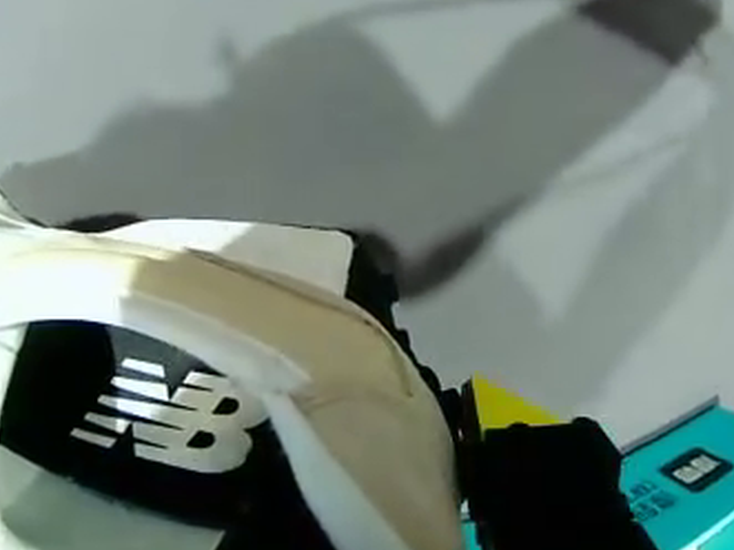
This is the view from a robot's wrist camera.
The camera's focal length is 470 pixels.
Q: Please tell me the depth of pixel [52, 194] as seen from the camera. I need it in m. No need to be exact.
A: ~0.28 meters
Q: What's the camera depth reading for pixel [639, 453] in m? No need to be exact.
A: ~0.38 meters
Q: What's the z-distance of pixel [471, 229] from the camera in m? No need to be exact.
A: ~0.33 meters
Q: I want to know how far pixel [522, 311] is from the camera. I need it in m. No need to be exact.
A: ~0.35 meters
